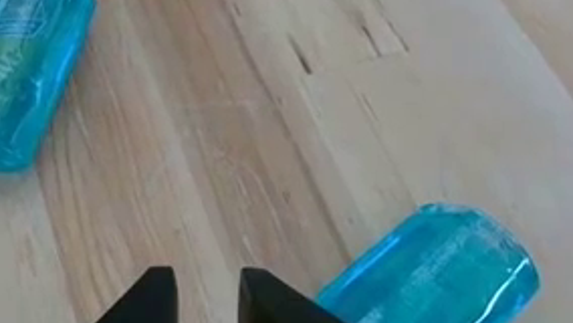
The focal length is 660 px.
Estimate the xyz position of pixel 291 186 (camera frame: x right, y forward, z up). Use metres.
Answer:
(0.001, 0.199, -0.008)

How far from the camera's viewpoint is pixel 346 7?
241 millimetres

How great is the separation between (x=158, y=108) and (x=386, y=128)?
0.238 ft

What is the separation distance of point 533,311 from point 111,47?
0.486 ft

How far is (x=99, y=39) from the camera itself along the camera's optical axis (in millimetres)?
211

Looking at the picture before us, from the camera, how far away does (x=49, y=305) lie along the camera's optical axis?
0.537ft

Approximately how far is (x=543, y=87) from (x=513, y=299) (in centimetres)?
9.0

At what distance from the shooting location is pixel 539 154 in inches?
8.87

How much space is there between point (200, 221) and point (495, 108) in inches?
4.21

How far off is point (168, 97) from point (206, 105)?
0.041 feet

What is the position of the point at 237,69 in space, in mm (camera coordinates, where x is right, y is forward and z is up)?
(-17, 217, 30)

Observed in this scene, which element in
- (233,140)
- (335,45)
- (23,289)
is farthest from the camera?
(335,45)

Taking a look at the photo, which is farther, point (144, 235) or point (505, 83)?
point (505, 83)

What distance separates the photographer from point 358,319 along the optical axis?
161 mm

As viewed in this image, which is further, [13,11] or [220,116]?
[220,116]

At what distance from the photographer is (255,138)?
20.5 centimetres

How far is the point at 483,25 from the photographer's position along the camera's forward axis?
0.818 ft

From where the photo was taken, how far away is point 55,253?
17.1 cm

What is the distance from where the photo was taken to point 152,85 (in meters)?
0.206

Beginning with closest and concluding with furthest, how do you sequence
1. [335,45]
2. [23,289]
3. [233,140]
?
[23,289], [233,140], [335,45]

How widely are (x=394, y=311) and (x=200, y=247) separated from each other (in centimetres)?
5.4

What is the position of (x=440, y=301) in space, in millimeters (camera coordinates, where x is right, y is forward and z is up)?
(36, 169, -34)

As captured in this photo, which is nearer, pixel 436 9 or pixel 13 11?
pixel 13 11
